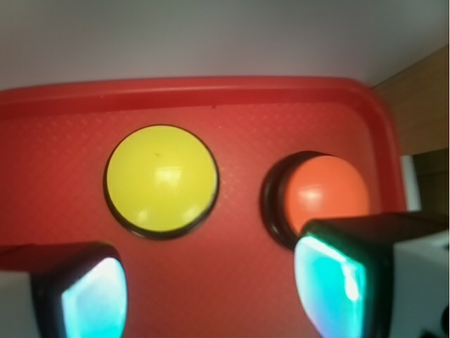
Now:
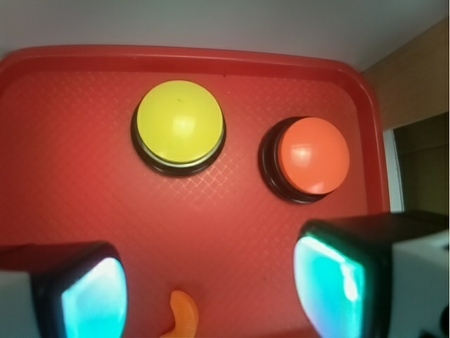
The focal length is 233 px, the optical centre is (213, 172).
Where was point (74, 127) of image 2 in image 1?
[36, 186]
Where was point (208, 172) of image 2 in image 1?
[201, 229]
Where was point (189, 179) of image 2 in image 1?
[178, 239]
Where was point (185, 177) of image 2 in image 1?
[174, 238]
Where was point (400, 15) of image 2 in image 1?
[425, 26]
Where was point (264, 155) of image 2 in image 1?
[267, 203]
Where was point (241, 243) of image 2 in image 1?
[246, 307]
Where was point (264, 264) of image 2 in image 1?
[273, 328]
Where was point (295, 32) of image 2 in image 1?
[297, 52]
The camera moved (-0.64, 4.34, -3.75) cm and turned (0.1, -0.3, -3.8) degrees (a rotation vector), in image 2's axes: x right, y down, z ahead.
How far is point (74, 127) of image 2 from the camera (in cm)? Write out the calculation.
Same point in image 1: (36, 186)
Lens distortion: too large to triangulate
Depth by eye ≈ 20.5 cm
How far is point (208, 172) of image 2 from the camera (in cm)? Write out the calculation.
Same point in image 1: (201, 229)
Lens distortion: small
Without the rotation = (201, 229) rotated by (-0.1, 0.3, 3.8) degrees = (198, 229)
Disparity in y = 229 − 172 = 57 px
Pixels from centre = 229 − 172 = 57 px
Depth = (focal length × move down − pixels from centre × move ahead) ÷ disparity = (233 × 4.34 − 57 × (-3.75)) ÷ 57 = (1011.22 − (-213.75)) ÷ 57 = 1224.97 ÷ 57 = 21.5 cm
